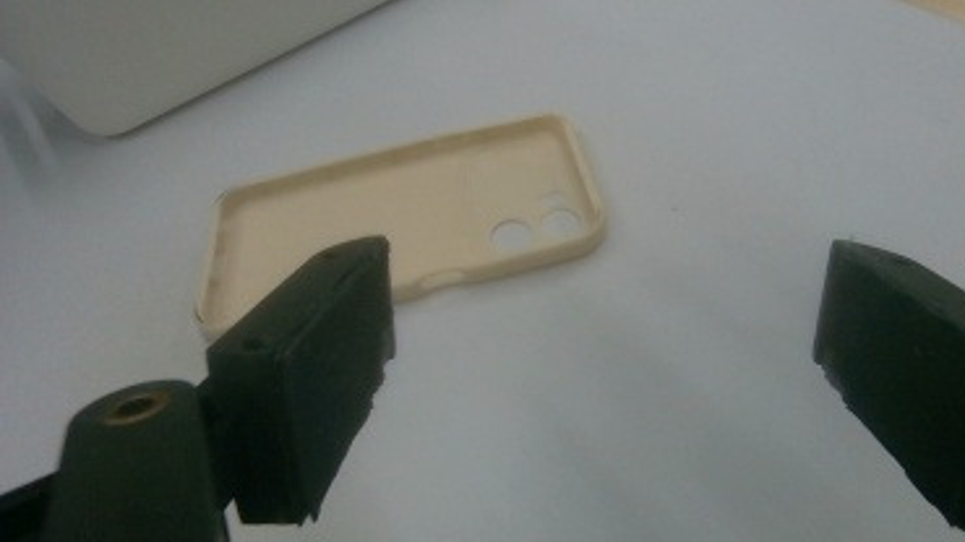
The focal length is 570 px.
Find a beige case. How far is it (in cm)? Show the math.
Pixel: (481, 201)
Opposite edges: (207, 271), (590, 177)
Apparent span = sqrt((590 - 207)^2 + (271 - 177)^2) = 394 px
Real span ≈ 17.0 cm
Distance from the camera = focal length * real span / apparent span = 570 * 17.0 / 394 = 24.6 cm
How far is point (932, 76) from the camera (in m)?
0.273
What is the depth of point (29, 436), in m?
0.205
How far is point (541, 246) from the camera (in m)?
0.228
